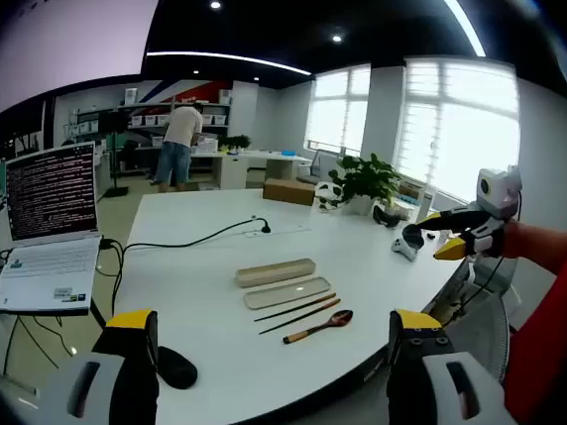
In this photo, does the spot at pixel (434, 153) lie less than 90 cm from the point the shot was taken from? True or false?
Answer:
false
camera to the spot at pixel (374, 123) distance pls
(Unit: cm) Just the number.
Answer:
274.3
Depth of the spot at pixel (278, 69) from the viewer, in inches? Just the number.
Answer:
164.9
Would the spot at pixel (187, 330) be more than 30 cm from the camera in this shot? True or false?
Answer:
true
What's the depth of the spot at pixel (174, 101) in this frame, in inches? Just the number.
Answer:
148.6
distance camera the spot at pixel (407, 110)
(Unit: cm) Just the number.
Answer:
227.1
